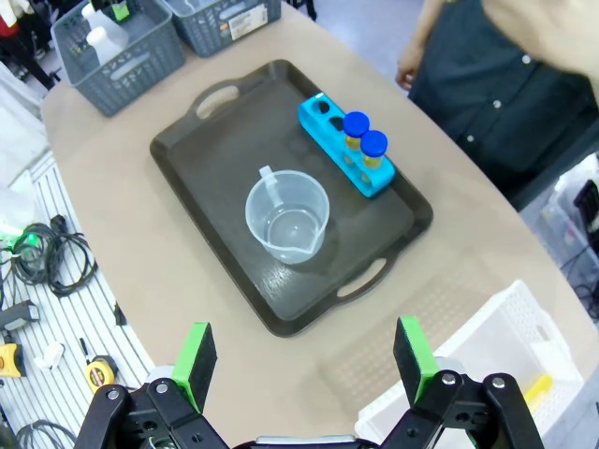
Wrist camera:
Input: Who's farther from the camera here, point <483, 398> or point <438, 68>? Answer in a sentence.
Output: Between point <483, 398> and point <438, 68>, the more distant from the lens is point <438, 68>.
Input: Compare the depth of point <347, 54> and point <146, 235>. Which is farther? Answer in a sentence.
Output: In this photo, of point <347, 54> and point <146, 235>, the more distant one is point <347, 54>.
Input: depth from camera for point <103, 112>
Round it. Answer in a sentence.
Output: Point <103, 112> lies at roughly 0.56 meters from the camera.
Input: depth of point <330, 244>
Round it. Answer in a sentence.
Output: From the lens, point <330, 244> is about 0.48 meters away.
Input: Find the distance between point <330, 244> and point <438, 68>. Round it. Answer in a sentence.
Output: The segment joining point <330, 244> and point <438, 68> has a length of 0.38 meters.
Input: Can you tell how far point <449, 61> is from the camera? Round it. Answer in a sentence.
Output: The estimated depth of point <449, 61> from the camera is 0.50 meters.
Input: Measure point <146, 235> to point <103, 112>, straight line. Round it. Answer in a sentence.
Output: Between point <146, 235> and point <103, 112>, the distance is 0.28 meters.
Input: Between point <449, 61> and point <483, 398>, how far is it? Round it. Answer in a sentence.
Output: A string stretched from point <483, 398> to point <449, 61> would measure 0.57 meters.
